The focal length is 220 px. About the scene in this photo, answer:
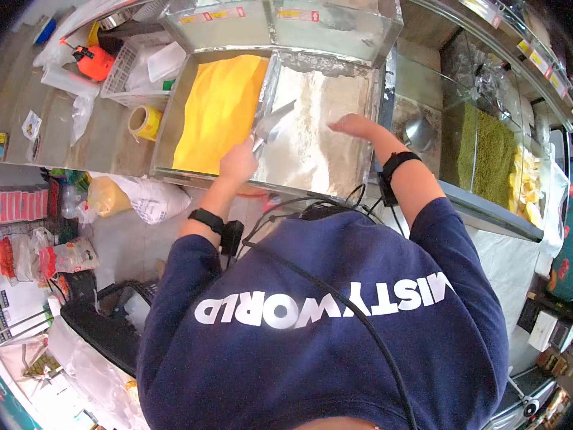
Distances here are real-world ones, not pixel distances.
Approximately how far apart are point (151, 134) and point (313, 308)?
701 millimetres

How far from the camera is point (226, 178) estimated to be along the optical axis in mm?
390

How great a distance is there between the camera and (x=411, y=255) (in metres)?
0.21

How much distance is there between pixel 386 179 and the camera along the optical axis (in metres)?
0.34

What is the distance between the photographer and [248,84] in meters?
0.58

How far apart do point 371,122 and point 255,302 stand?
40.1 cm

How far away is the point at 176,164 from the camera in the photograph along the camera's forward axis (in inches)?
25.34

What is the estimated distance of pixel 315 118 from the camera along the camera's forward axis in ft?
2.05

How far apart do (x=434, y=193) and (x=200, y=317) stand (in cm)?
33.6

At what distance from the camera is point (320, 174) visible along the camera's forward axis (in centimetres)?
57.9

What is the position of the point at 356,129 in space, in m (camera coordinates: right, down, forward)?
(0.144, -0.178, 0.418)

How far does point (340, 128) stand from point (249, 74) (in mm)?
353

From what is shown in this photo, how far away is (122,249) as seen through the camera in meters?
1.49

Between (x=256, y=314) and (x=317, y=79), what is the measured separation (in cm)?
67.8

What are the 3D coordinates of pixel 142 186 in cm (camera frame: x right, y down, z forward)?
(-86.4, -17.9, 111.8)

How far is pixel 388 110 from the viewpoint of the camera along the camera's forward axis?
457 mm

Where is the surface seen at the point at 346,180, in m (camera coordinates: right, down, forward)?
(0.163, -0.095, 0.585)
